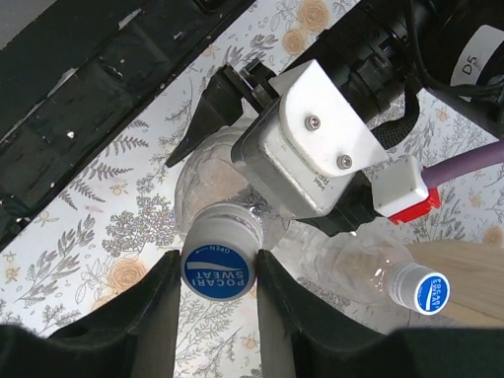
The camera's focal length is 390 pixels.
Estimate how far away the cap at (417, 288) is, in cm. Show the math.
Actual span ≈ 2.9 cm
Opposite edges: (410, 308), (426, 267)
Span in pixels = √((426 − 410)² + (308 − 267)²) = 44 px
Distance = focal length × actual span ÷ span in pixels = 390 × 2.9 ÷ 44 = 25.7 cm
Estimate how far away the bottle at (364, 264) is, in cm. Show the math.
Actual span ≈ 5.7 cm
Opposite edges: (351, 298), (377, 232)
Span in pixels = √((377 − 351)² + (298 − 232)²) = 71 px
Distance = focal length × actual span ÷ span in pixels = 390 × 5.7 ÷ 71 = 31.3 cm
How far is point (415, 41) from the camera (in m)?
0.178
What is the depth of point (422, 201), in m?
0.136
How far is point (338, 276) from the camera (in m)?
0.306
